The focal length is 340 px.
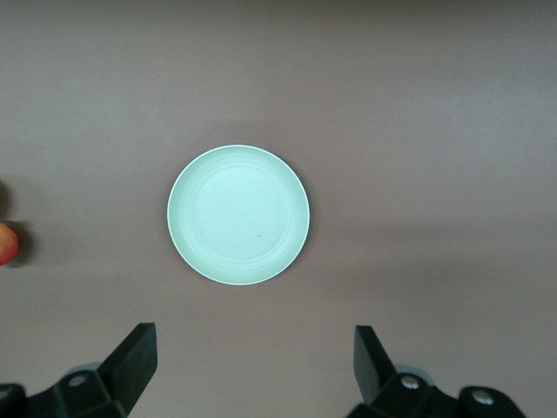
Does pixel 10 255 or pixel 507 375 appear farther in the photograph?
pixel 507 375

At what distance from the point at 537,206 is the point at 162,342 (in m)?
0.69

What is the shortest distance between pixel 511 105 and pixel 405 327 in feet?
1.35

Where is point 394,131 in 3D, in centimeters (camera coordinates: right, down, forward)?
(18.5, -12.9, 54.6)

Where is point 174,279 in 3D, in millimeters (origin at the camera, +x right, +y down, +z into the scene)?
(-183, 120, 579)

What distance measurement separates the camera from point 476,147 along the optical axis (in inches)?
21.67

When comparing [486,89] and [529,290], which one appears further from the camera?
[529,290]

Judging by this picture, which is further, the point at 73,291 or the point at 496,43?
the point at 73,291

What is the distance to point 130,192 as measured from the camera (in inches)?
21.94

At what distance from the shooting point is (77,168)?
0.55 meters

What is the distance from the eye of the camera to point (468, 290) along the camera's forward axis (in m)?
0.58

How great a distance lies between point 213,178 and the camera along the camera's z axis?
548mm

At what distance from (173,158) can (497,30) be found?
1.815 ft

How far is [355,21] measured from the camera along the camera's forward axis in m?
0.52

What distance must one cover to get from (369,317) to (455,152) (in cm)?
31.5

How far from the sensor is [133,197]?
559 millimetres

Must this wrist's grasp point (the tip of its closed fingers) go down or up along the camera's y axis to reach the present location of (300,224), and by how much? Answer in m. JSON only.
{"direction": "up", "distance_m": 0.037}

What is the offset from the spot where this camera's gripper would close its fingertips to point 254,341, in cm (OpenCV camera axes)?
(-3.6, 17.3, 43.2)

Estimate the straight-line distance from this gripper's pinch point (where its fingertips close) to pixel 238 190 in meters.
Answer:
0.40

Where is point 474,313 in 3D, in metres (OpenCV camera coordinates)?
(0.344, 0.183, 0.591)

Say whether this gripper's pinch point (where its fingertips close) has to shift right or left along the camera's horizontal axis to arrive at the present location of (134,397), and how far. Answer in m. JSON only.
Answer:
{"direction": "left", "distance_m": 0.045}

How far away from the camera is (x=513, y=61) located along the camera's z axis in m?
0.53

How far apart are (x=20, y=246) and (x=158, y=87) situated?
1.185 feet

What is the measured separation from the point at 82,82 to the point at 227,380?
56.3cm

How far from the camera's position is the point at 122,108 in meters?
0.54
